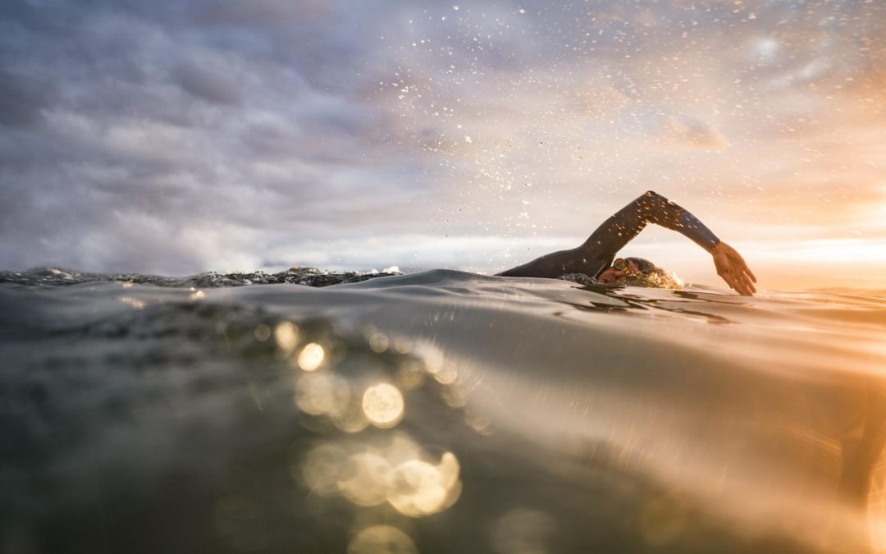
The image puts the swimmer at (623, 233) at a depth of 5.6 feet.
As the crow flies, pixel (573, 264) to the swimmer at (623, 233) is 0.6 feet.
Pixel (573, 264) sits 5.8 feet from the camera.
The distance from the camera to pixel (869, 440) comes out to 1.9 feet.
